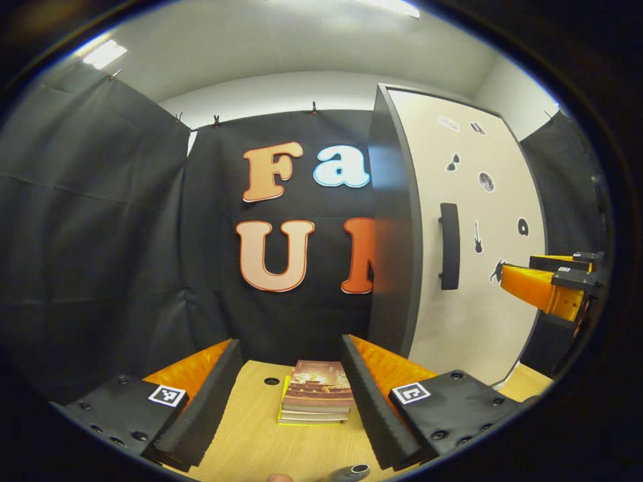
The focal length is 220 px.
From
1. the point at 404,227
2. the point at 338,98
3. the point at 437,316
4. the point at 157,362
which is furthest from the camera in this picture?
the point at 338,98

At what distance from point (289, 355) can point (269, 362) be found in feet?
0.358

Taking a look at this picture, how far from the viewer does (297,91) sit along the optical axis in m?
0.949

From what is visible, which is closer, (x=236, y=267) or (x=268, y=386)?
(x=268, y=386)

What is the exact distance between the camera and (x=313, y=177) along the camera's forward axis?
0.866m

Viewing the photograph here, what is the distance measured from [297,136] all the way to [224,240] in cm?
64.6

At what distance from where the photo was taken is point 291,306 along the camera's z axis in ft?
2.606

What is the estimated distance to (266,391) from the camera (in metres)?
0.539

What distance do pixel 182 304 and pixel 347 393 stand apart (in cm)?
76.5

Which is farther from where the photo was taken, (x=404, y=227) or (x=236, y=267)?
(x=236, y=267)

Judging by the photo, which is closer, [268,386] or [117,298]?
[117,298]

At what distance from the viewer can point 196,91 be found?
960 mm

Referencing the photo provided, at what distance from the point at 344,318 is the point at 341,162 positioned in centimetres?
72.8

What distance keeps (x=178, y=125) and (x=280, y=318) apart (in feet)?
3.923

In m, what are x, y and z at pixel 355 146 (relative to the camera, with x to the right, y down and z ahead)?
(0.168, -0.486, 0.885)

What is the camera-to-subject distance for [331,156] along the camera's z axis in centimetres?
88.0

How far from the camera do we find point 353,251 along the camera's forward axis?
796 millimetres

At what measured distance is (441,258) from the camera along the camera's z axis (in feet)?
1.030

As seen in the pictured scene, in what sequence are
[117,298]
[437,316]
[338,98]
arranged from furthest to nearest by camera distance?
[338,98] > [117,298] > [437,316]

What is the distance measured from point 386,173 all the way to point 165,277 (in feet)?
2.958

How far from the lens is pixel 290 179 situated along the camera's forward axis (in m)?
0.867

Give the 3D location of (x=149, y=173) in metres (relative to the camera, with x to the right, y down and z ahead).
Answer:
(-0.698, -0.334, 0.637)

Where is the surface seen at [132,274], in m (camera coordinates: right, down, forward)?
(-0.662, 0.135, 0.532)
